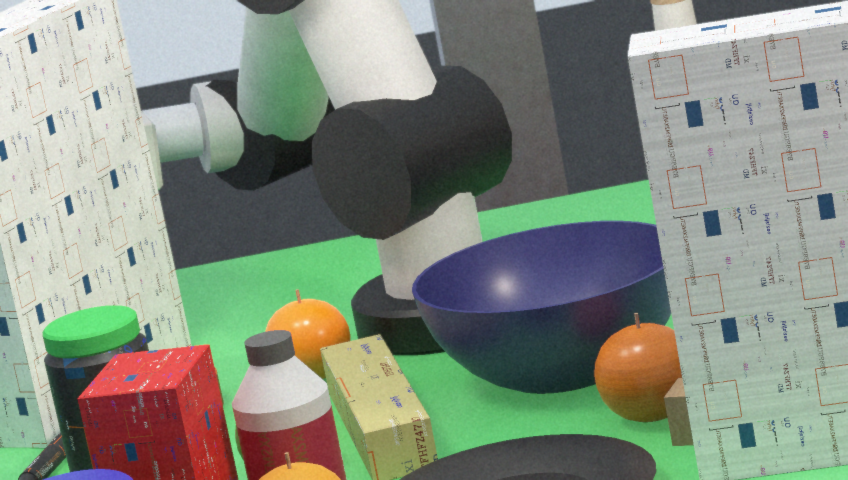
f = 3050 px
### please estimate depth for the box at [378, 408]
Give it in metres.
The depth is 2.02 m.

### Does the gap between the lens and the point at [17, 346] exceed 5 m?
no

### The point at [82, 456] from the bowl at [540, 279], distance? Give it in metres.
Estimated: 0.38 m.

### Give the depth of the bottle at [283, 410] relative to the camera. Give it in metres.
1.89 m, roughly.

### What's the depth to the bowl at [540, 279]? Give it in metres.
Roughly 2.20 m.

